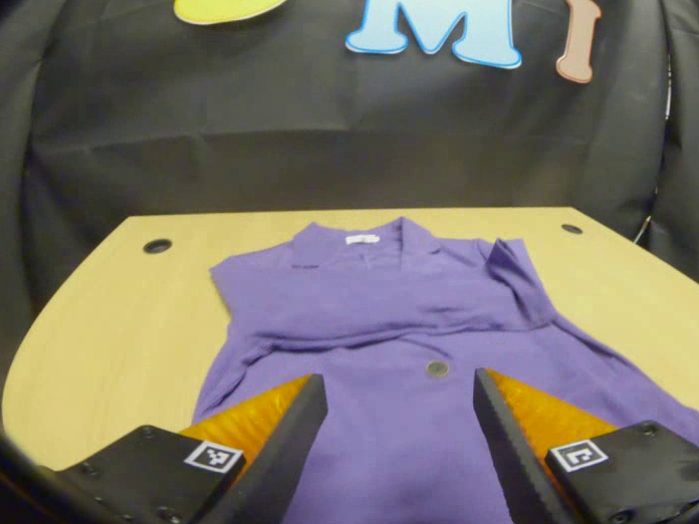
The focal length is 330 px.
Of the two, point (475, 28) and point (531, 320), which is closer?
point (531, 320)

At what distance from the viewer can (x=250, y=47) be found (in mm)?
513

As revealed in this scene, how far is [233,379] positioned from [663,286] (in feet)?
2.290

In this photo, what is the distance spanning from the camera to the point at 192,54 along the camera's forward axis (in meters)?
0.505

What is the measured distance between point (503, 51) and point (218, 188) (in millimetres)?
740

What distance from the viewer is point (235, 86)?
1.824 feet

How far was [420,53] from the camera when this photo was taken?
52.6 centimetres

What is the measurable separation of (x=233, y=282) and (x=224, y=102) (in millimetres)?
453

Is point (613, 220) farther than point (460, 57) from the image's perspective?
Yes

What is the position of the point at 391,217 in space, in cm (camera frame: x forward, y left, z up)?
(68.6, -9.0, 11.0)

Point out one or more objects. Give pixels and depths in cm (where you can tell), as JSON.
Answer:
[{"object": "purple button-front garment", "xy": [400, 334], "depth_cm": 32.9}, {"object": "wooden table", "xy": [108, 334]}]

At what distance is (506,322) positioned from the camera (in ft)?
1.085

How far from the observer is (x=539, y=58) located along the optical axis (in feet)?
1.687

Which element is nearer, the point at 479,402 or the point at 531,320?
the point at 479,402

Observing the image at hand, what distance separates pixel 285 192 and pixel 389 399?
0.552 metres

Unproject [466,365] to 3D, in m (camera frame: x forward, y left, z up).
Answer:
(0.297, -0.115, -0.124)

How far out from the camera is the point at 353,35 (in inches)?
19.94

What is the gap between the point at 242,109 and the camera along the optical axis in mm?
583
